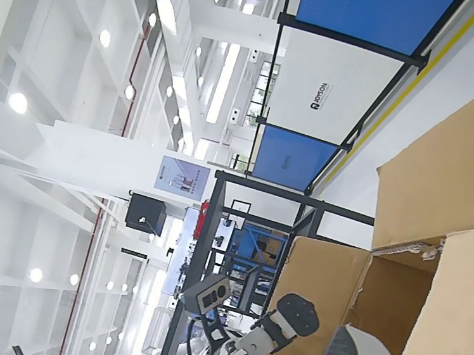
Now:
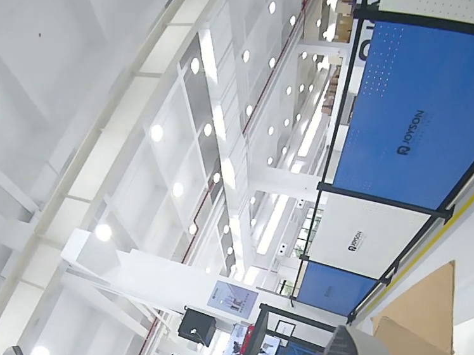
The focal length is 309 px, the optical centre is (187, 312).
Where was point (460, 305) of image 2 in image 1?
hidden
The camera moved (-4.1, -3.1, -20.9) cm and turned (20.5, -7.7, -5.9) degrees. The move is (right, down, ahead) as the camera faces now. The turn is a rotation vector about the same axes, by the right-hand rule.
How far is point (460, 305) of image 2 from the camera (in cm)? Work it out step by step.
In image 1: hidden, so can't triangulate
Estimated depth ≈ 194.2 cm
